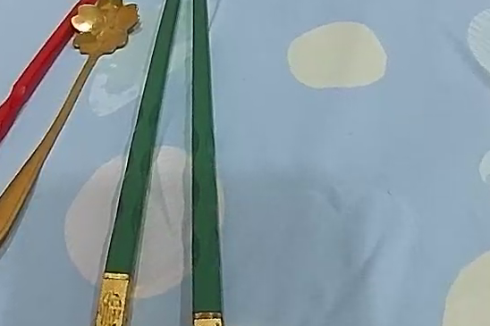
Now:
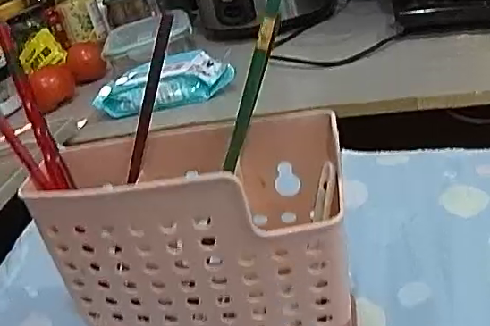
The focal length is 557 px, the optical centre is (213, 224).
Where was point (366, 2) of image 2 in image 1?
out of view
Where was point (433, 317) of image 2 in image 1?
out of view
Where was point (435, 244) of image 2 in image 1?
out of view
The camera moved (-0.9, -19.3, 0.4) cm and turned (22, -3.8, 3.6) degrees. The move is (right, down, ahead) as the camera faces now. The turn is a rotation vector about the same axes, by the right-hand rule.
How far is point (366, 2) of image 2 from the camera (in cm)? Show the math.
Same point in image 1: out of view, so can't triangulate
Estimated depth ≈ 97.2 cm
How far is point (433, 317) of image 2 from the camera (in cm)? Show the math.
Same point in image 1: out of view, so can't triangulate
Estimated depth ≈ 34.9 cm
